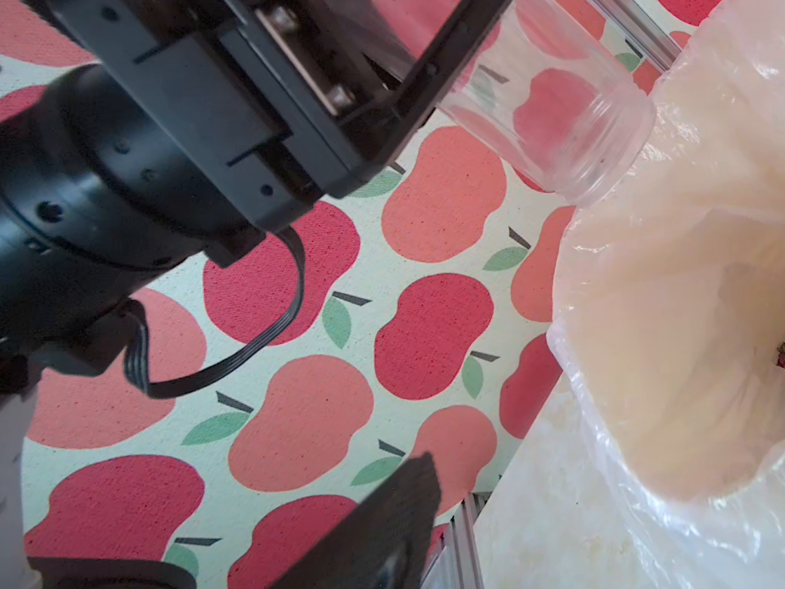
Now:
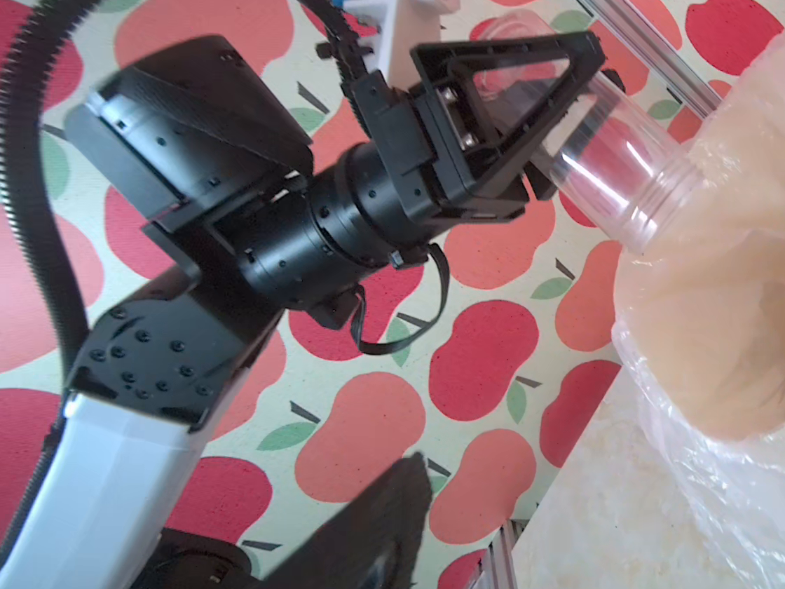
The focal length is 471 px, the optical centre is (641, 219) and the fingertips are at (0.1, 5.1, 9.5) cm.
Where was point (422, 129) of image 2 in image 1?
[246, 85]
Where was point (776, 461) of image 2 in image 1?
[727, 537]
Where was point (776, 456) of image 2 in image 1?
[728, 531]
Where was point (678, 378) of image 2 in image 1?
[619, 399]
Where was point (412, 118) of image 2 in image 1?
[219, 65]
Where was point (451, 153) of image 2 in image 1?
[313, 121]
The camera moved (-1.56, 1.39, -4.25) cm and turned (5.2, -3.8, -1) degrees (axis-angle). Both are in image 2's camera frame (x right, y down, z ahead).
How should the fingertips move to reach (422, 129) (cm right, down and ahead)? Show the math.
Match in image 1: (246, 85)
Lens distortion: small
Corrected for the turn = (246, 85) rotated by (-5.2, 3.8, 1) degrees = (306, 130)
Parallax in x = 306 − 422 = -116 px
Pixels from centre = 306 − 641 = -335 px
Depth = (focal length × move right − pixels from centre × move ahead) / parallax = (471 × (-1.56) − (-335) × (-4.25)) / (-116) = (-734.76 − 1423.75) / (-116) = -2158.51 / (-116) = 18.6 cm
Right of the camera ≈ -8.7 cm
Down from the camera ≈ -3.3 cm
From the fingertips = (right, down, depth) − fingertips = (-8.7, -3.3, 18.6) − (0.1, 5.1, 9.5) = (-8.8, -8.4, 9.1) cm
Would the fingertips close on that exact spot? no
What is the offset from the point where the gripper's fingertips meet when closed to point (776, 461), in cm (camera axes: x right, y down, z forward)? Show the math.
Match in image 1: (727, 537)
Lens distortion: small
Corrected for the turn = (727, 537) rotated by (-5.2, 3.8, 1) degrees = (761, 611)
Parallax in y = 611 − 461 = 150 px
Pixels from centre = 611 − 219 = 392 px
Depth = (focal length × move down − pixels from centre × move ahead) / parallax = (471 × 1.39 − 392 × (-4.25)) / 150 = (654.69 − (-1666)) / 150 = 2320.69 / 150 = 15.5 cm
Right of the camera ≈ 4.4 cm
Down from the camera ≈ 7.4 cm
From the fingertips = (right, down, depth) − fingertips = (4.4, 7.4, 15.5) − (0.1, 5.1, 9.5) = (4.3, 2.3, 6.0) cm
Would the fingertips close on that exact spot? no
